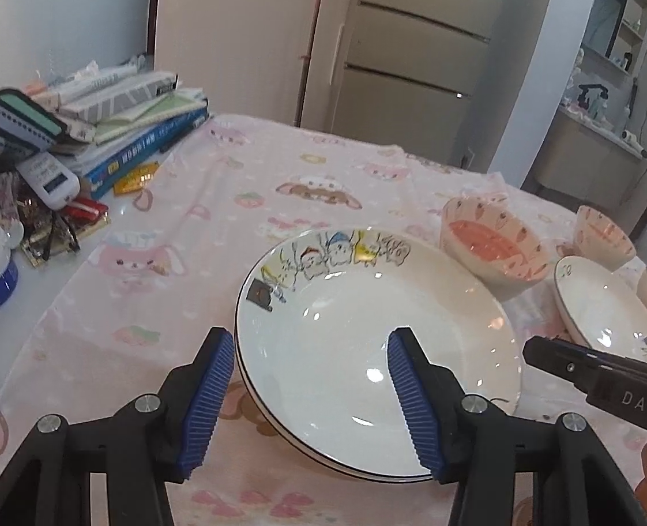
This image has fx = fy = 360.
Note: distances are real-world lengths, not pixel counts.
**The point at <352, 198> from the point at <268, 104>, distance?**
I get 145.9 centimetres.

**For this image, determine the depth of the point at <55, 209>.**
Depth: 25.1 centimetres.

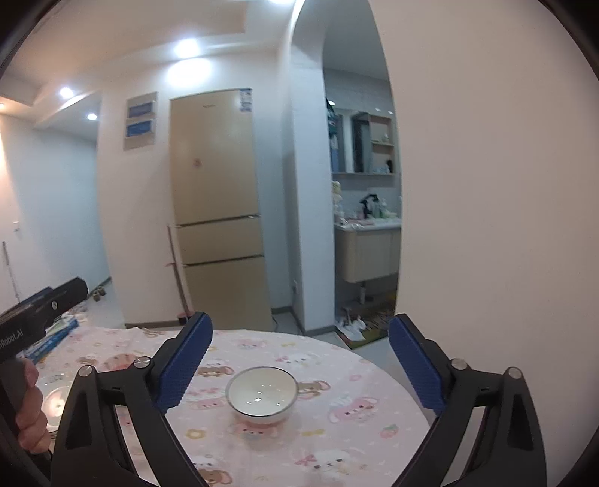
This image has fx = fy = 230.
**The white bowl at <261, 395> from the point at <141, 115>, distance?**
I get 214.2 centimetres.

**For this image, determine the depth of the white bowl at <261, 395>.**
Depth: 34.1 centimetres.

